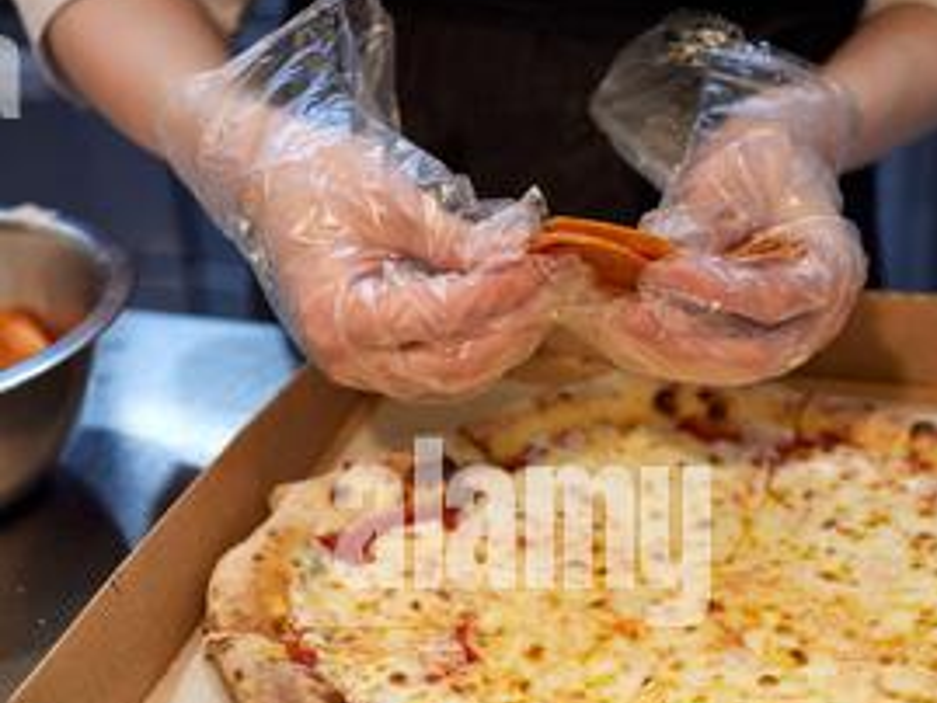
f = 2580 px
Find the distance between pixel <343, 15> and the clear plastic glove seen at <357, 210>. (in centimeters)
Roughly 10.3 cm

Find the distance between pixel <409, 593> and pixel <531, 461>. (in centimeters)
Roughly 11.5 cm

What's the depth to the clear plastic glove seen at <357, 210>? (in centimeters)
Roughly 96.9 cm

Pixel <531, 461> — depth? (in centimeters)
Roughly 109.8 cm

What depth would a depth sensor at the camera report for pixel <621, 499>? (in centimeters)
Roughly 107.0 cm

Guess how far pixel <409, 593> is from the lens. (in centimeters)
Roughly 101.0 cm

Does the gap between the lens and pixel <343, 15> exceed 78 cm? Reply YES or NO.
YES

